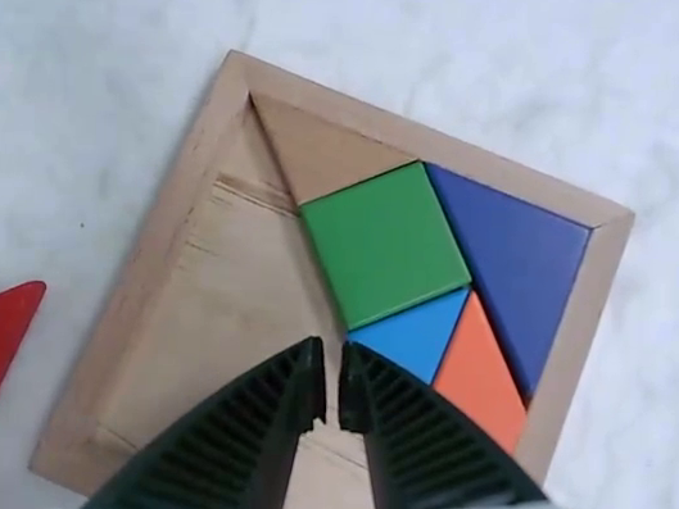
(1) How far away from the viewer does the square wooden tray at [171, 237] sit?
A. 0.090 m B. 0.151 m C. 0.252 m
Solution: B. 0.151 m
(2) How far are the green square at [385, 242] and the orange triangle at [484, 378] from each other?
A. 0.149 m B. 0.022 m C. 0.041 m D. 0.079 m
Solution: C. 0.041 m
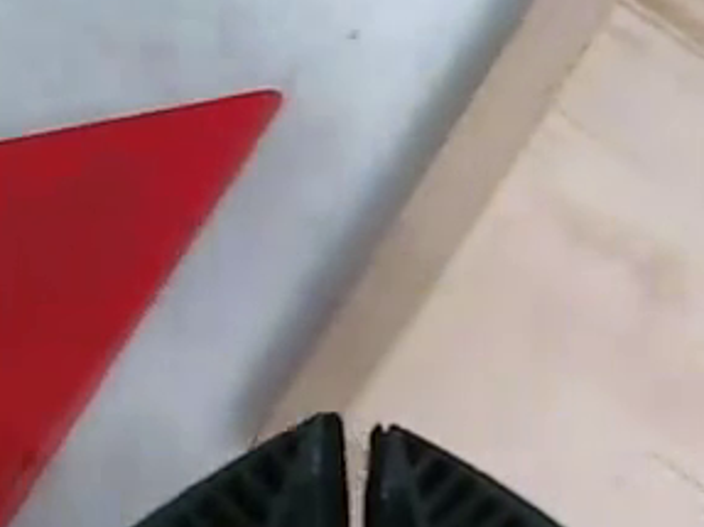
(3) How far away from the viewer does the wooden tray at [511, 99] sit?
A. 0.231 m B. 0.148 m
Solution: B. 0.148 m
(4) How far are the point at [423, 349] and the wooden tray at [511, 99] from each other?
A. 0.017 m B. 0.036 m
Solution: B. 0.036 m
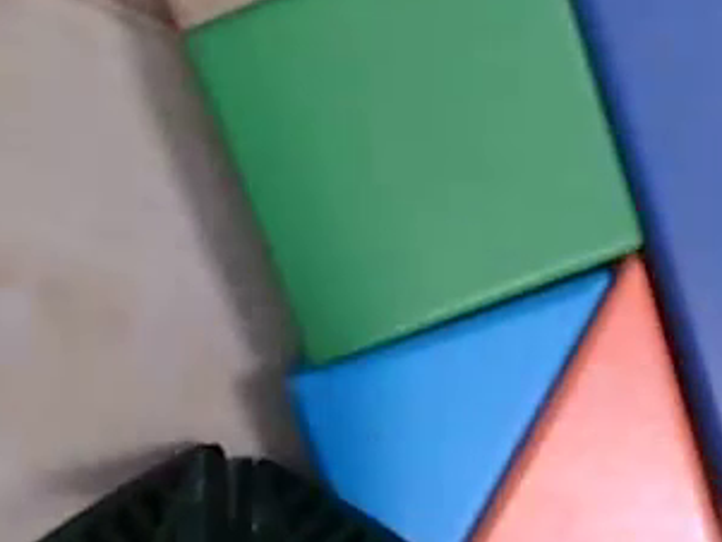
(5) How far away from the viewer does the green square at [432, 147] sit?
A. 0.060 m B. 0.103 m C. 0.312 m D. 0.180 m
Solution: B. 0.103 m
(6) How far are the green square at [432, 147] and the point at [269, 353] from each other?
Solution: 0.028 m
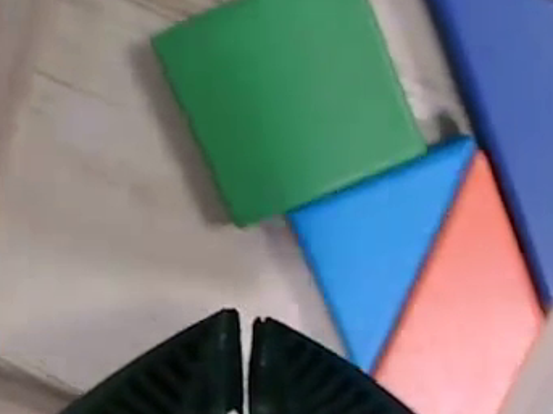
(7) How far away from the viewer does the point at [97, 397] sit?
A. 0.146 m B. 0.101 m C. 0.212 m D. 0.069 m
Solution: B. 0.101 m
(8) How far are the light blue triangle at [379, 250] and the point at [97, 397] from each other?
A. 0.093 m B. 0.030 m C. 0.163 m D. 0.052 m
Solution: D. 0.052 m
